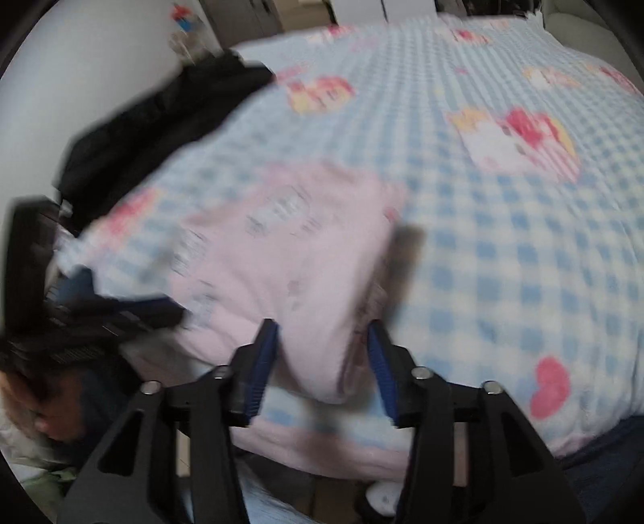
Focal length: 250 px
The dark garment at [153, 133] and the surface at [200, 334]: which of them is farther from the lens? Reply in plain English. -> The dark garment at [153, 133] is farther.
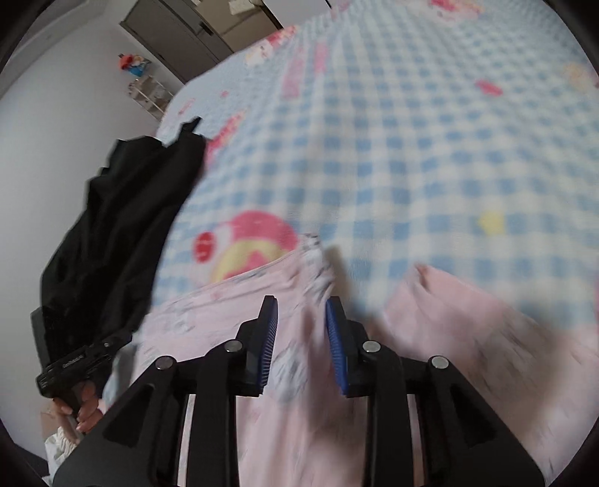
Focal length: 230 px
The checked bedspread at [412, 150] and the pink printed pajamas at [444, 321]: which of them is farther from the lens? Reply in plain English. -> The checked bedspread is farther.
